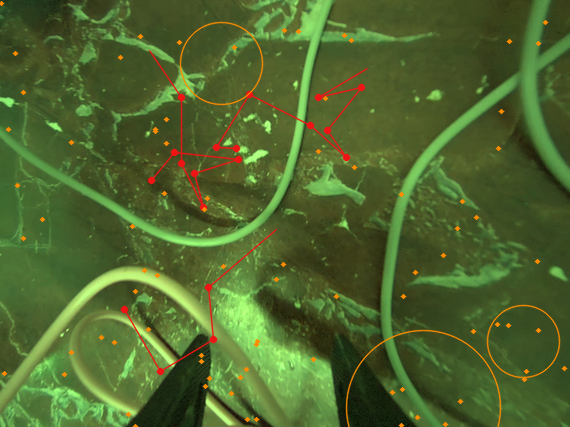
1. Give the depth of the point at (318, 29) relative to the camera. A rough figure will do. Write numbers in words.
eleven centimetres
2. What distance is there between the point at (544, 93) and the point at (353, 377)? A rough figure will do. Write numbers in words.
eleven centimetres
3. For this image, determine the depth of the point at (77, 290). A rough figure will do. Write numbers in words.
fifteen centimetres
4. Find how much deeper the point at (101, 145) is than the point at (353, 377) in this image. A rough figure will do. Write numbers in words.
seven centimetres
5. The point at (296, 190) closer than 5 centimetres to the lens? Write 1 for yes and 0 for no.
0
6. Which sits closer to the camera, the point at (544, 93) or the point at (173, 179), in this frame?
the point at (544, 93)
